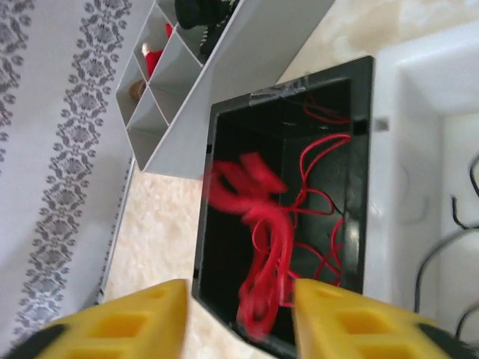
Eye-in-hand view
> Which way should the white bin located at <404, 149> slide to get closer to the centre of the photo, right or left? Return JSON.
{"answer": "left"}
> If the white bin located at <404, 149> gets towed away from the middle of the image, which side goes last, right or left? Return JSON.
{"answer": "left"}
